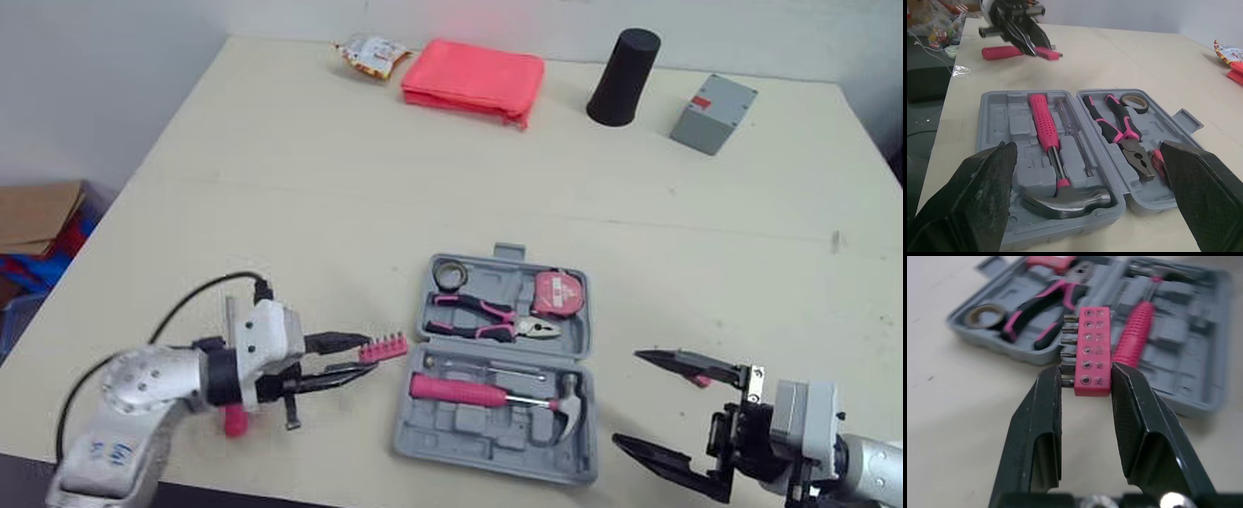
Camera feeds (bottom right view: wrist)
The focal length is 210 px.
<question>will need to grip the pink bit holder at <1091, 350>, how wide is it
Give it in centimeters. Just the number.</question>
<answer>1.6</answer>
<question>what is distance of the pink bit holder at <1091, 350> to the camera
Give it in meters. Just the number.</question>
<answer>0.097</answer>
